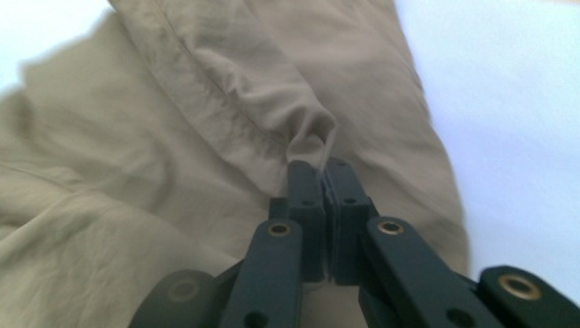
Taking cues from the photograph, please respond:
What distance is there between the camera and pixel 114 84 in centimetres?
20.8

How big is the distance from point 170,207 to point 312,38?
15.1 centimetres

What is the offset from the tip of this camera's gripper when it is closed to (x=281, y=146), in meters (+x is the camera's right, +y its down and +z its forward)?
(-0.014, -0.016, 0.056)

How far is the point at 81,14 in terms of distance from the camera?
30.8 cm

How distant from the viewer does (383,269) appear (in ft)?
0.197

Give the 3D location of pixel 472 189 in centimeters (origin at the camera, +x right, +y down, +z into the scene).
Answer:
(9.8, 1.4, 15.9)

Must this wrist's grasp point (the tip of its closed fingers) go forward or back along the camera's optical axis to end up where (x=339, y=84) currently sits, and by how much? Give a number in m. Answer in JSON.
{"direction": "forward", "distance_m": 0.079}

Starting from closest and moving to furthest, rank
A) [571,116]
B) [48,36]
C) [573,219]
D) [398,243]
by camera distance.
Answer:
[398,243], [573,219], [571,116], [48,36]

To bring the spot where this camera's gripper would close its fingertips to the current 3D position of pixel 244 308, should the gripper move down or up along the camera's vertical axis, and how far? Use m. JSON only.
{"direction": "down", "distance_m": 0.017}

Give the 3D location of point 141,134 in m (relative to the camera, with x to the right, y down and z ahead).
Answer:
(-0.096, -0.019, 0.193)

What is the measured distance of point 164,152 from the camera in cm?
18.7

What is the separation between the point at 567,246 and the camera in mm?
139

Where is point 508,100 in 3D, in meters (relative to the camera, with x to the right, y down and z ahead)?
(0.139, -0.040, 0.187)

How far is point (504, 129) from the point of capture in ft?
0.578

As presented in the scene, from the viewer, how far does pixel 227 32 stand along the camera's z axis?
19.3 cm

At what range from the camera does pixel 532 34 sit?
21.6cm

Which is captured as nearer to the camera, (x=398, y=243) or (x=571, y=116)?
(x=398, y=243)

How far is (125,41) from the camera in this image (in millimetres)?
220

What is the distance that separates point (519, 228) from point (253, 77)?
0.163m

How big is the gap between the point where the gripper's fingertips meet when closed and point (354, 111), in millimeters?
85

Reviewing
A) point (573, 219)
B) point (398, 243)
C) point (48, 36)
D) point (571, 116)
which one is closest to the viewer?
point (398, 243)

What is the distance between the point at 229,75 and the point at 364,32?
0.112 m

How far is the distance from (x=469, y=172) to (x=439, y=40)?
0.384 feet

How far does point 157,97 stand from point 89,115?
4.7 centimetres

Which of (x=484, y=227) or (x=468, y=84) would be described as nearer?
(x=484, y=227)

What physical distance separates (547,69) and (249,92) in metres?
0.198
